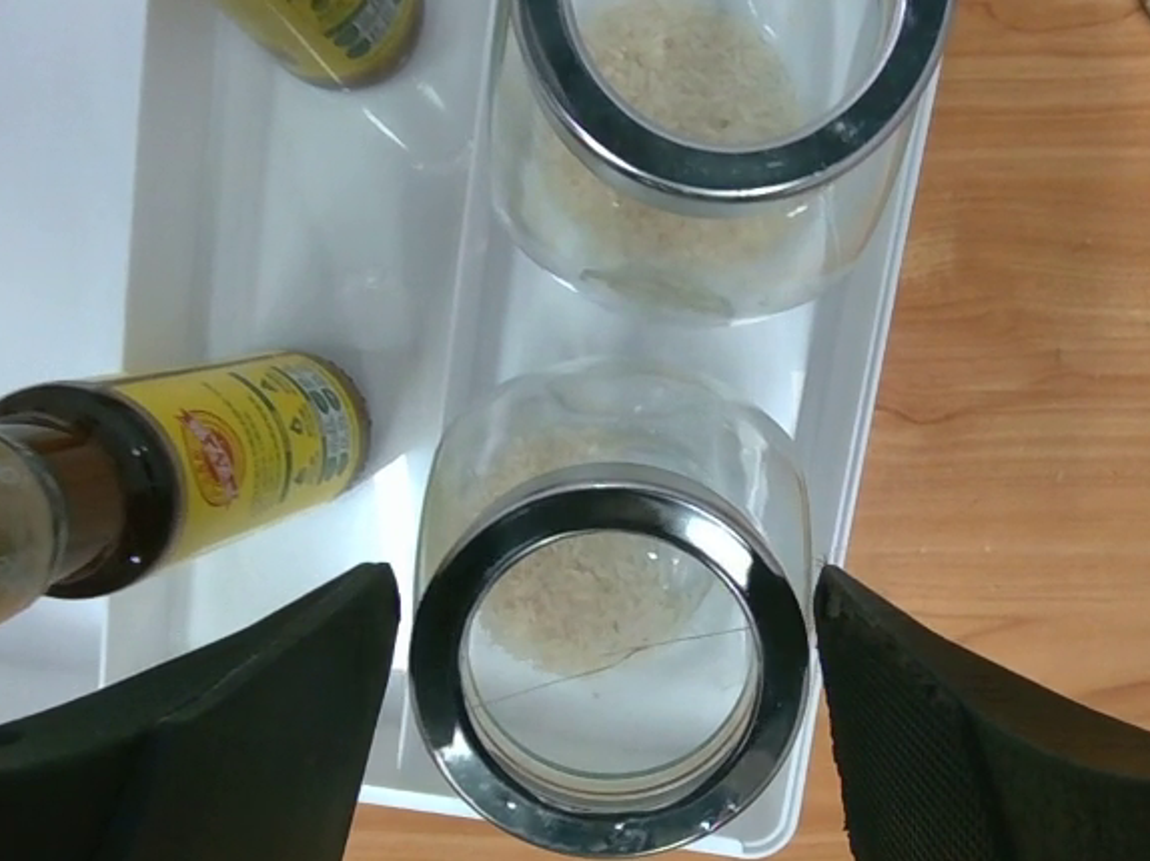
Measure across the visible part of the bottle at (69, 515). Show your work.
Physical size ≈ 3.5 cm
Opposite edges: (39, 385), (89, 595)
Apparent size = √((89 − 39)² + (595 − 385)²) = 216 px
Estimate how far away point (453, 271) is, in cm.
23.8
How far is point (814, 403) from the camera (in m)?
0.24
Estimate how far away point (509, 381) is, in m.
0.24
